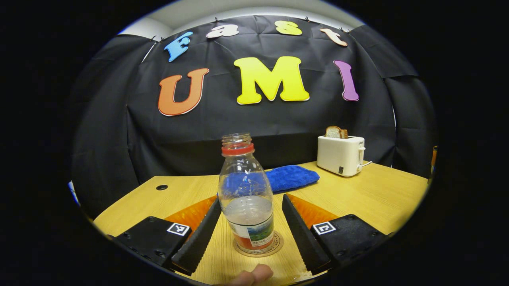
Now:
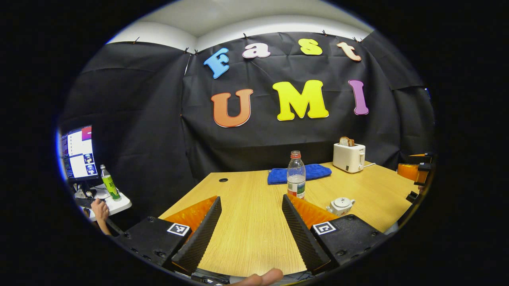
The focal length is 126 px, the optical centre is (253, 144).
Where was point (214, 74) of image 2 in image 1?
[171, 57]
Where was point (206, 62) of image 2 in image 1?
[166, 47]
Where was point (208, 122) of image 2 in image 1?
[151, 111]
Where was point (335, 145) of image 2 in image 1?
[321, 138]
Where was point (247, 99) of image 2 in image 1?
[199, 80]
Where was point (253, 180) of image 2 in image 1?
[200, 188]
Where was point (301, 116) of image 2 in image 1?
[271, 98]
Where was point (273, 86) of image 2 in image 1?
[235, 63]
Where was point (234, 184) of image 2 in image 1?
[173, 193]
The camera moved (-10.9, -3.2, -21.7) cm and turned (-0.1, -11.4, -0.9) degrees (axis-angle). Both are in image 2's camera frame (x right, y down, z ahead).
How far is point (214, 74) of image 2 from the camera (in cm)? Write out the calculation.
In image 1: (171, 57)
Lens distortion: too large to triangulate
Depth: about 76.9 cm
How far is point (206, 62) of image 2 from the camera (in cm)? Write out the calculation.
In image 1: (166, 47)
Lens distortion: too large to triangulate
Depth: about 76.6 cm
